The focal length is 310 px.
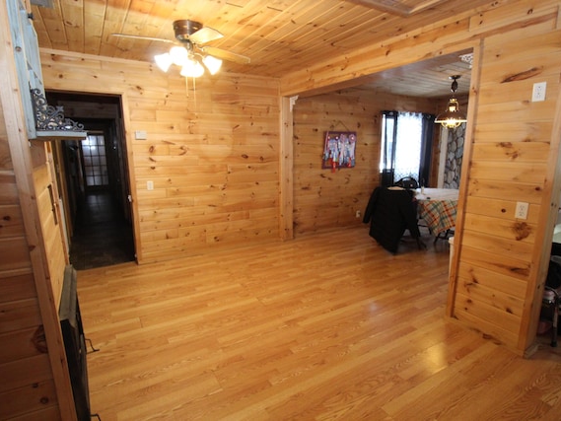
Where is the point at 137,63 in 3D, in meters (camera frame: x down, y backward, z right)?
(-1.72, -3.59, -1.68)

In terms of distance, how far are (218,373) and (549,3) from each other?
312 centimetres

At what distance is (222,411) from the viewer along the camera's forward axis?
175 centimetres

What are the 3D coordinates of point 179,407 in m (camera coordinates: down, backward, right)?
(1.15, -1.78, -0.58)

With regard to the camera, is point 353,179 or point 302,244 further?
point 353,179

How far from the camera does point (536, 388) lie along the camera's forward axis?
1.88 metres

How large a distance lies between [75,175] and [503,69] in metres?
9.32

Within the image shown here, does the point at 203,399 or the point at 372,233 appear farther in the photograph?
the point at 372,233

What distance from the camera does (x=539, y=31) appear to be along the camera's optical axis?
190cm

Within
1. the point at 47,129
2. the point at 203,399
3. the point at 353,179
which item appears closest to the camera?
the point at 47,129

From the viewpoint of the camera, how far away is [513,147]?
2.08 metres

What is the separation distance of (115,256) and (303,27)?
373 cm

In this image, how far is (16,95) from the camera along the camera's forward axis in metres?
1.15

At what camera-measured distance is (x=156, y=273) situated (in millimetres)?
3682

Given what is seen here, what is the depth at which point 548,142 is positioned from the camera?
6.27 ft

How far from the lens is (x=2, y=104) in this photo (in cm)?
114

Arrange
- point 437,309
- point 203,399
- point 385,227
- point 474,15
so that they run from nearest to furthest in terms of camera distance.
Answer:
point 203,399 → point 474,15 → point 437,309 → point 385,227

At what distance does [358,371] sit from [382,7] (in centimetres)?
250

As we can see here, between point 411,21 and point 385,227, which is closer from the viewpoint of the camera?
point 411,21

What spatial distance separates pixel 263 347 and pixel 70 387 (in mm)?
1249

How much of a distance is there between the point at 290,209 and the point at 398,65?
2677 millimetres

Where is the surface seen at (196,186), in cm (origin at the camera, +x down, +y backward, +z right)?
(-32, -417, -114)

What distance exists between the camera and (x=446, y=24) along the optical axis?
7.70 ft
